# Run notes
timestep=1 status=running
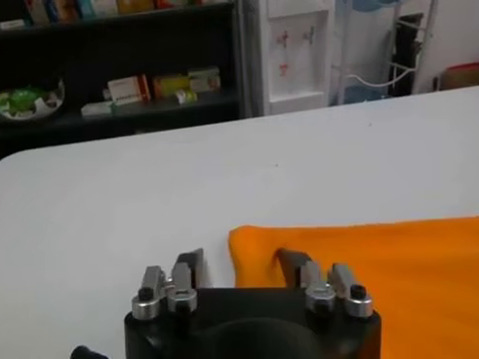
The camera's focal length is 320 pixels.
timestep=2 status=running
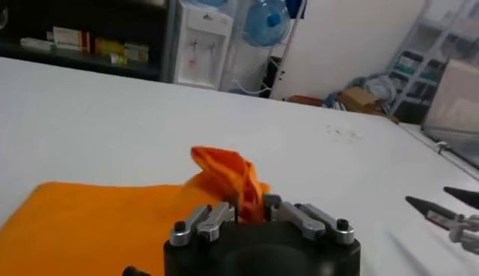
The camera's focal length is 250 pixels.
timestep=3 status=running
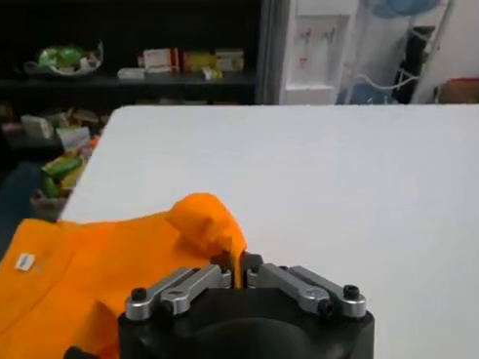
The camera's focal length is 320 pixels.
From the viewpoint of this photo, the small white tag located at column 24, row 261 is 30.1 cm away.
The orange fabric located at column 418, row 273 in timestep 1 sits 20.0 cm from the camera.
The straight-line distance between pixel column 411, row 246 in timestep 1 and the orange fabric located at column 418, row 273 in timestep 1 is 2.1 cm.
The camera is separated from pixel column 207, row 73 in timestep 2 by 158.5 cm.
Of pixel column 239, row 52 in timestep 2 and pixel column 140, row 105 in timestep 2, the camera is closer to pixel column 140, row 105 in timestep 2.
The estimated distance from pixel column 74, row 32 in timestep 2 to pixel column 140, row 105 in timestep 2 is 136.3 cm.
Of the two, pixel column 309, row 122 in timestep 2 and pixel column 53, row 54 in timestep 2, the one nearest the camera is pixel column 309, row 122 in timestep 2.
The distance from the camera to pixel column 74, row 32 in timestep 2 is 144.4 cm.
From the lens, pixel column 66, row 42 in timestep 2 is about 143.7 cm away.
